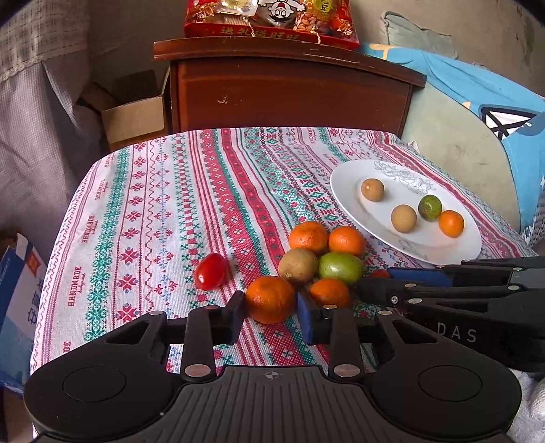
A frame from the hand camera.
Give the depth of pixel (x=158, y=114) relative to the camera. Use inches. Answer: 16.1 inches.
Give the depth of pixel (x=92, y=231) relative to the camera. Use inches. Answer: 8.1 inches.
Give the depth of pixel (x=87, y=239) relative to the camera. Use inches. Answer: 7.7 inches.
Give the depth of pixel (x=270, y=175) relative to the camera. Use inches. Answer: 11.9 inches.
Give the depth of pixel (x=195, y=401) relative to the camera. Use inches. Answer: 1.9 inches.
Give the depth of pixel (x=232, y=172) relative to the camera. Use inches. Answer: 11.9 inches.
